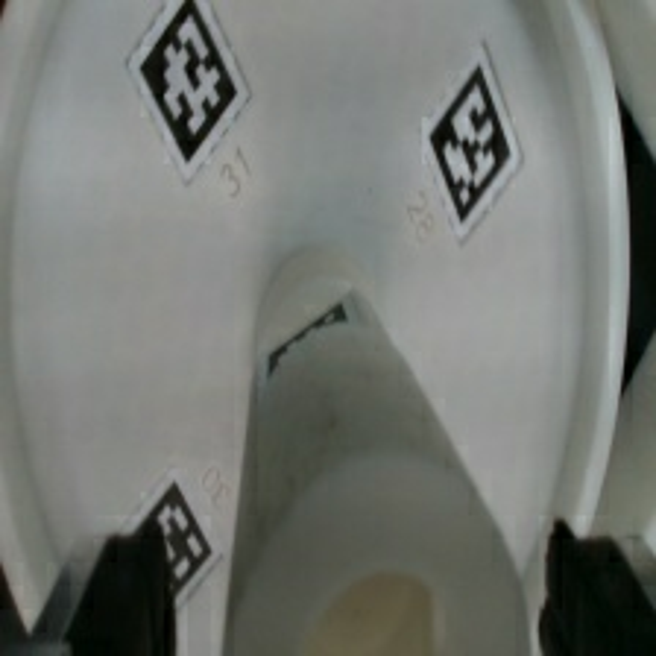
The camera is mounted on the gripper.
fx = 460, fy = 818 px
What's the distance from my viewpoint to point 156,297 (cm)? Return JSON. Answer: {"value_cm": 14.6}
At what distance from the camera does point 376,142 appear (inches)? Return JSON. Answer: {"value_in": 5.8}
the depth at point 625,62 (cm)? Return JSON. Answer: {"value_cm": 14.5}
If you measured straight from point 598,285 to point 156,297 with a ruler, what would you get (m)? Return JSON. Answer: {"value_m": 0.145}
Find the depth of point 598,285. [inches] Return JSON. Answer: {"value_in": 6.1}
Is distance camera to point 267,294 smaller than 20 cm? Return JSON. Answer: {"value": true}
